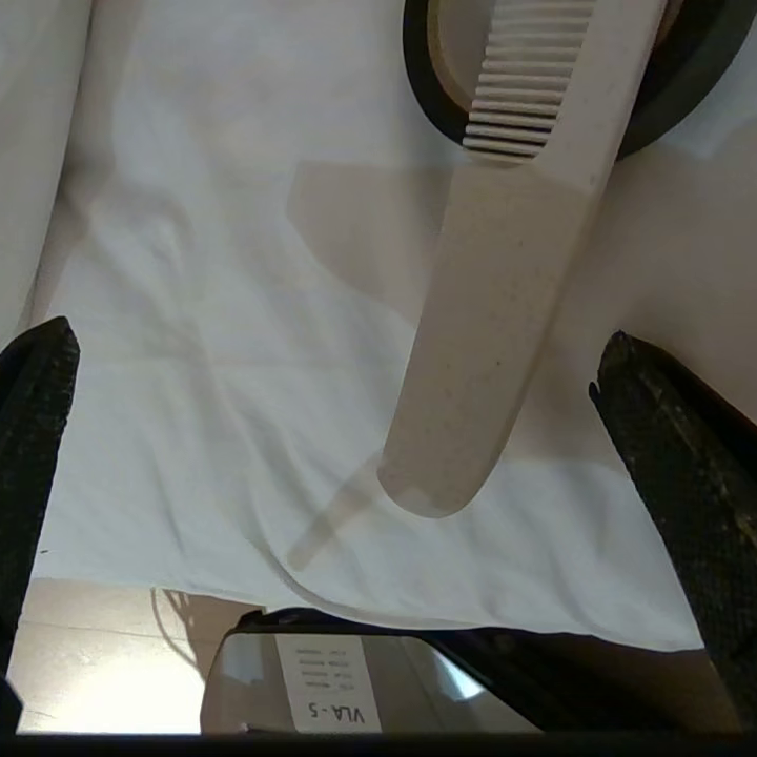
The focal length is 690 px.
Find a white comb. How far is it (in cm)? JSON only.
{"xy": [569, 45], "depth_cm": 11.2}
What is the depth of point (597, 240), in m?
0.127
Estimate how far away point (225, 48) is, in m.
0.184
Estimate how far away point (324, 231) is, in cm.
17.4
